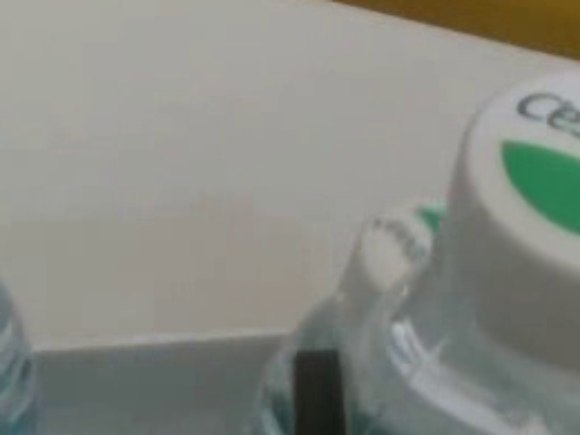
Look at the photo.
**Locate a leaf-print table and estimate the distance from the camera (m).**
No leaf-print table visible.

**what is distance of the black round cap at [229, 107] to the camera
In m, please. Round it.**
Can't see any black round cap.

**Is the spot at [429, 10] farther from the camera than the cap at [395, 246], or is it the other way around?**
spot at [429, 10]

